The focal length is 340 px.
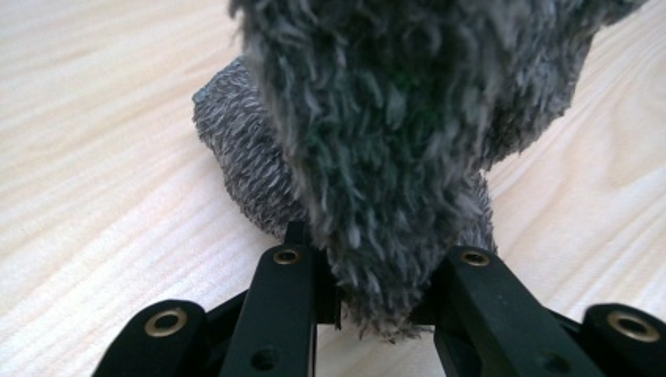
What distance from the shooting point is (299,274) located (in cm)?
6.9

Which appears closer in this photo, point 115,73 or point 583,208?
point 583,208

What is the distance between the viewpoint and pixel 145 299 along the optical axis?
0.128 m

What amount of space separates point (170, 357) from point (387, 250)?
0.040m

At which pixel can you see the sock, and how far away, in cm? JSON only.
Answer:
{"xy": [393, 142], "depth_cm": 5.3}

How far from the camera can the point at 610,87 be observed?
18.6 cm

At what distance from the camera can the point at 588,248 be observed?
13.7 cm

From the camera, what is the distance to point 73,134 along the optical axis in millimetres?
172

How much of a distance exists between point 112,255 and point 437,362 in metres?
0.130

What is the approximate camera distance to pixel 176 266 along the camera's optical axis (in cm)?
13.5

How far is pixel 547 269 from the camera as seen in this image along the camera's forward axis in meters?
0.133

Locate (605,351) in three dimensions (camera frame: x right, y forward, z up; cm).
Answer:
(4.3, 5.3, -2.6)

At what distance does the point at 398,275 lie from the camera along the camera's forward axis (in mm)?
67

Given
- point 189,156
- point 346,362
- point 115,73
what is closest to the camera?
point 346,362

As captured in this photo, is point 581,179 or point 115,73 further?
point 115,73

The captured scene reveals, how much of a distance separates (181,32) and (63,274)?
157mm

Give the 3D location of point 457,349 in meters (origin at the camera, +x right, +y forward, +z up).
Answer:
(0.025, 0.069, -0.033)

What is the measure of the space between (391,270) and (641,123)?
187 mm
